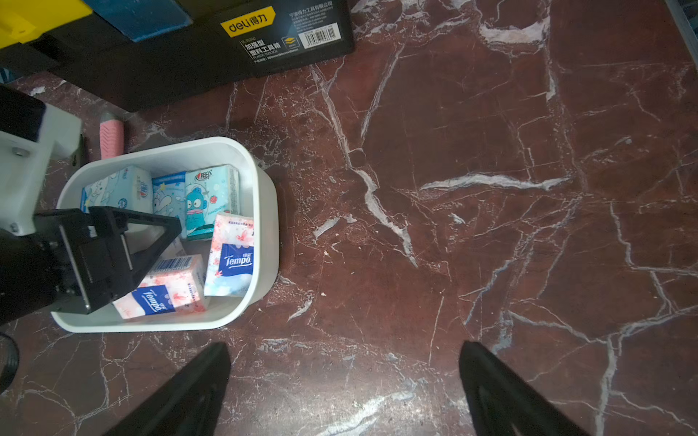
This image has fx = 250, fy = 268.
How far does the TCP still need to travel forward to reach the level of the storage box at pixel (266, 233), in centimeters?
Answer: 13.5 centimeters
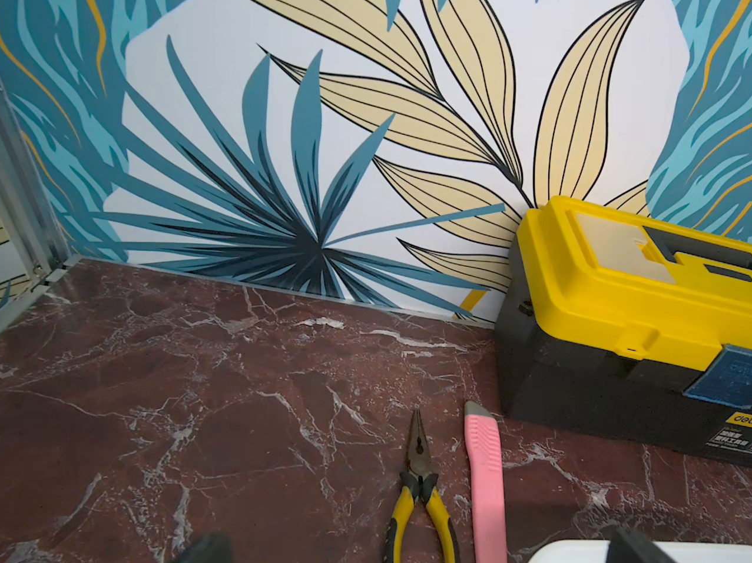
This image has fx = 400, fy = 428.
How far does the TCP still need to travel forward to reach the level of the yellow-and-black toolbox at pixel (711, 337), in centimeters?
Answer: 22.0 centimeters
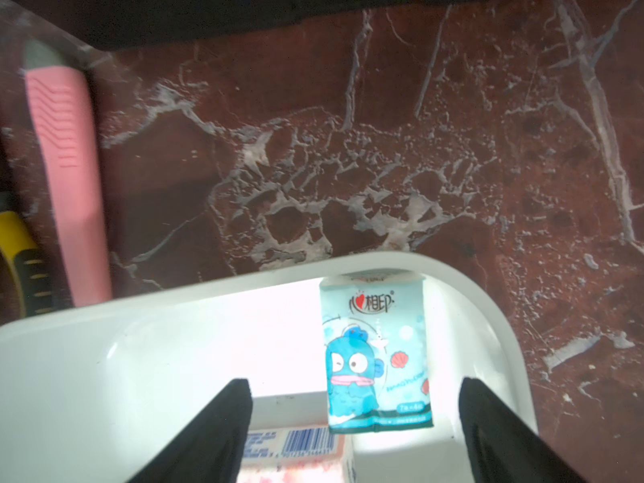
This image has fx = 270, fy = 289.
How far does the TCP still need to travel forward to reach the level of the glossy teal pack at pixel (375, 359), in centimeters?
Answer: 3.3 centimeters
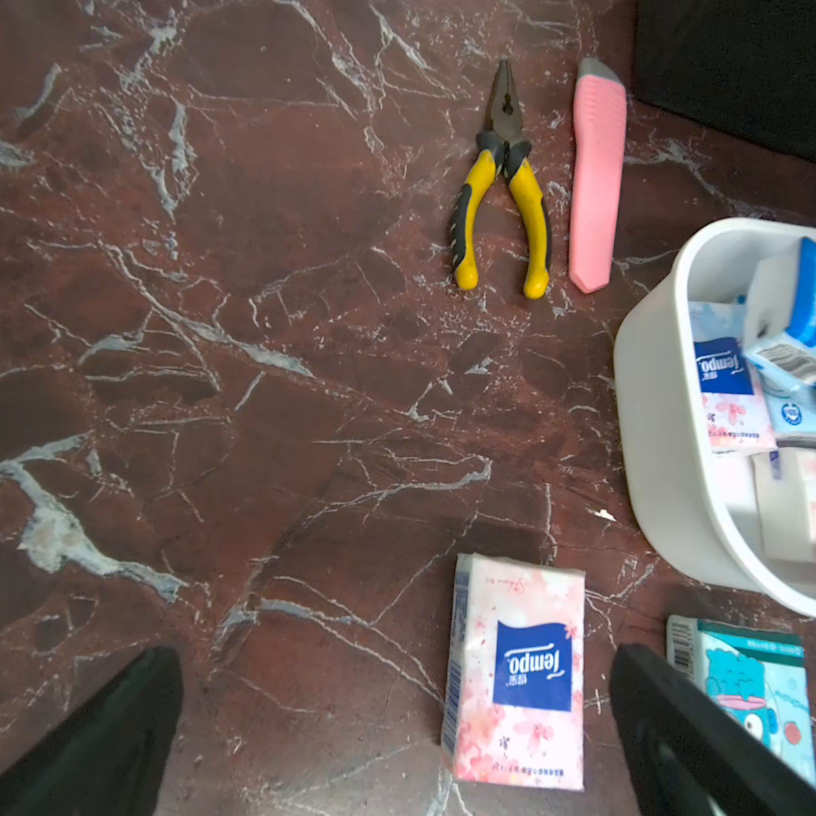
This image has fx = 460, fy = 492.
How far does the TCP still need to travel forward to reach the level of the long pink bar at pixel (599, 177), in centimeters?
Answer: 24.4 centimeters
